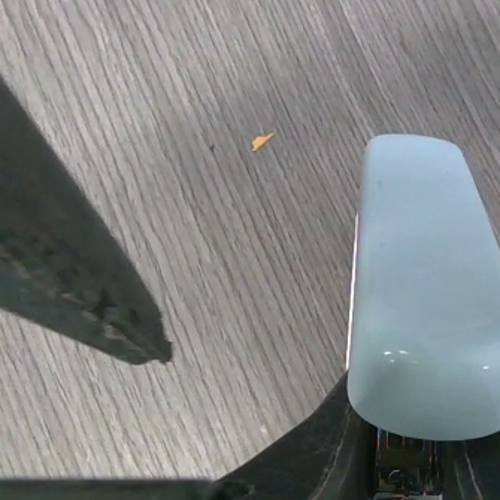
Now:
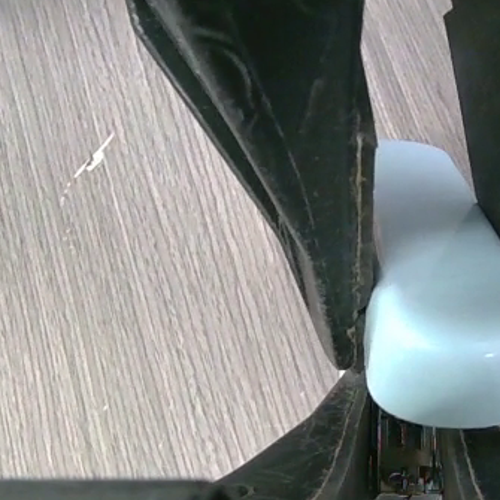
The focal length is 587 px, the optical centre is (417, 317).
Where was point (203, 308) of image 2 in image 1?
hidden
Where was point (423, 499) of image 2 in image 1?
moved
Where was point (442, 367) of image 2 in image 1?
moved
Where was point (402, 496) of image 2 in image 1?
moved
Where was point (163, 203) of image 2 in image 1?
hidden
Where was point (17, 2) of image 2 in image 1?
out of view
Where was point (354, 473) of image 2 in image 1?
on the gripper
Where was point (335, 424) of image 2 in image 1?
on the gripper
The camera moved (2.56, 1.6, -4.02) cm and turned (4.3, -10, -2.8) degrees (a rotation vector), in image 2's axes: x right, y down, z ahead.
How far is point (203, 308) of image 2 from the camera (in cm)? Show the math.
Match in image 1: hidden, so can't triangulate
Estimated depth: about 22.7 cm
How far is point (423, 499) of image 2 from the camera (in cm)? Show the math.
Match in image 1: it moved, so can't triangulate
Estimated depth: about 12.3 cm
